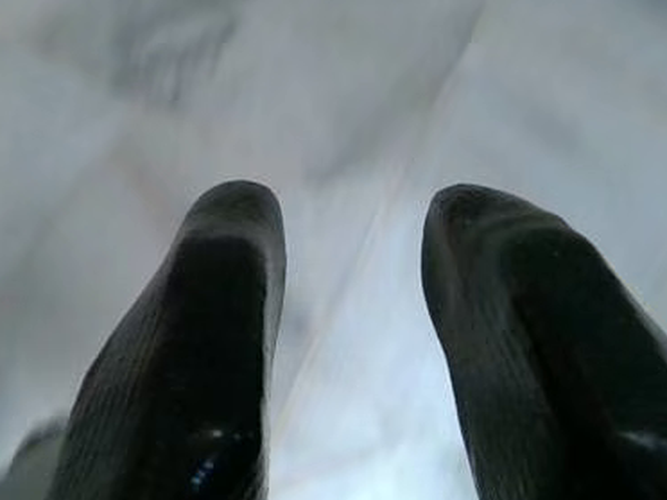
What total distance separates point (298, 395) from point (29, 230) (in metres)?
0.291

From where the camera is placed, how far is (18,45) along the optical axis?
66.2 cm

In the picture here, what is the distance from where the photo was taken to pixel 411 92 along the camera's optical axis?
0.706 m

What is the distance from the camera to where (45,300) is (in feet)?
2.102

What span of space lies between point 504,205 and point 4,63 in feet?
2.213

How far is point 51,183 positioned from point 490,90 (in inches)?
16.90

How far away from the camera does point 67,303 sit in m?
0.643

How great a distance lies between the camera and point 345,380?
0.663 meters

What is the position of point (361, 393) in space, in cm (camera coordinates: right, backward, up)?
(2.3, -66.4, -12.9)

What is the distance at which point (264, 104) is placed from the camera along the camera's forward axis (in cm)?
68.6

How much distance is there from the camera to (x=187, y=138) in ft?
2.209

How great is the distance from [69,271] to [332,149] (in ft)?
0.889

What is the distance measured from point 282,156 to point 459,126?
0.564 feet

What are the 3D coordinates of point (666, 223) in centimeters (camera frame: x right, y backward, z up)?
(31.0, -72.5, 2.6)

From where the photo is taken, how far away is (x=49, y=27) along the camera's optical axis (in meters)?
0.668

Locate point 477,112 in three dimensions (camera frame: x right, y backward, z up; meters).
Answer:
(0.136, -0.714, 0.133)

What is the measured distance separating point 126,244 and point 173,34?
20.9 centimetres

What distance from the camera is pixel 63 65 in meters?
0.666
